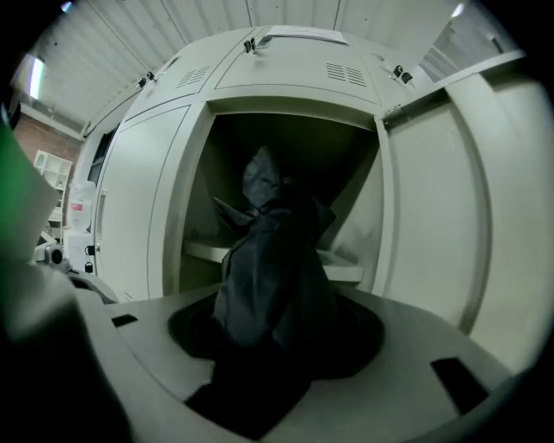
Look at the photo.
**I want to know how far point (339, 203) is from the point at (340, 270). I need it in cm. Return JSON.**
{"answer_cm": 17.7}

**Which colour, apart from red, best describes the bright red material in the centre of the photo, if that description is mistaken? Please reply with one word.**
Black

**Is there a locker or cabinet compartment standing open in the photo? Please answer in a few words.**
Yes, one is open.

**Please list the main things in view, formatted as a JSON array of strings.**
["pale metal cabinet", "open cabinet door", "dark material", "vent slots", "white shelving unit", "ceiling light"]

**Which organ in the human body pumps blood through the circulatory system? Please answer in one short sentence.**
The heart pumps blood through the circulatory system.

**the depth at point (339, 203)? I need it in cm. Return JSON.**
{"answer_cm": 29.1}

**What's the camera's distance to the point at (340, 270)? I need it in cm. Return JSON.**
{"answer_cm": 16.4}

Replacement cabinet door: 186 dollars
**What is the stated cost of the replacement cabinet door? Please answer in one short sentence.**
The replacement cabinet door costs 186 dollars.

